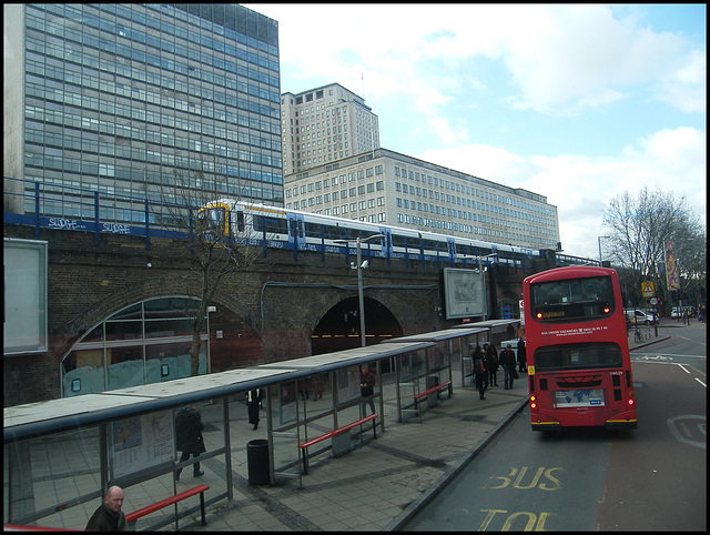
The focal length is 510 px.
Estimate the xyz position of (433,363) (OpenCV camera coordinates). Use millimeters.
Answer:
(2529, 3104, 16484)

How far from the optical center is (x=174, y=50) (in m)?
60.4

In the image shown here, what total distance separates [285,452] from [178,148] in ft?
208

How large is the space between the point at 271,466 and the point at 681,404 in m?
10.3

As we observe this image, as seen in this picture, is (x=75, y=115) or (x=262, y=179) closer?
(x=75, y=115)

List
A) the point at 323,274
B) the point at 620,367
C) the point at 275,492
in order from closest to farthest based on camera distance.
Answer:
the point at 275,492, the point at 620,367, the point at 323,274

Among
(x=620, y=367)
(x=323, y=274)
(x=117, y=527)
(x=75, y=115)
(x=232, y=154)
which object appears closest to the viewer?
(x=117, y=527)

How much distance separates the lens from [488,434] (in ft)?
38.4

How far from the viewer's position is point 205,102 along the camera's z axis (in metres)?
69.0

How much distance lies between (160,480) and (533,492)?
17.9ft

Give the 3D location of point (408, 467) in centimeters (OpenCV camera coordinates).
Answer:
(100, 374, 952)

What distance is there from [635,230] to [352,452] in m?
15.4

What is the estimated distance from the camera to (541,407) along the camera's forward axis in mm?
10656

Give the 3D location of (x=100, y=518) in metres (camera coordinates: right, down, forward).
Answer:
(-2.63, 2.60, 5.27)

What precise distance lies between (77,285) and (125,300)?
1.50 m

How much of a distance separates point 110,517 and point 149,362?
1187 centimetres

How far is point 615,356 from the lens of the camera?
33.0 ft

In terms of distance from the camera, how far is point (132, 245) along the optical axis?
609 inches

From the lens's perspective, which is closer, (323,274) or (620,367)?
(620,367)

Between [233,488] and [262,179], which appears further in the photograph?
[262,179]

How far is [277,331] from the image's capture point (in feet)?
63.9

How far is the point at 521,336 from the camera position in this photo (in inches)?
909

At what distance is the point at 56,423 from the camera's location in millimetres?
5387
